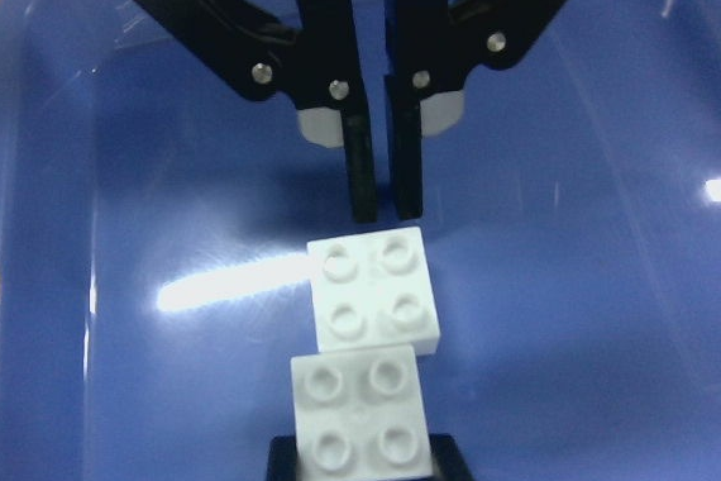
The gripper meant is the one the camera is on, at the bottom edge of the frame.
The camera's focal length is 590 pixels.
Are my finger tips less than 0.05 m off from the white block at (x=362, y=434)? yes
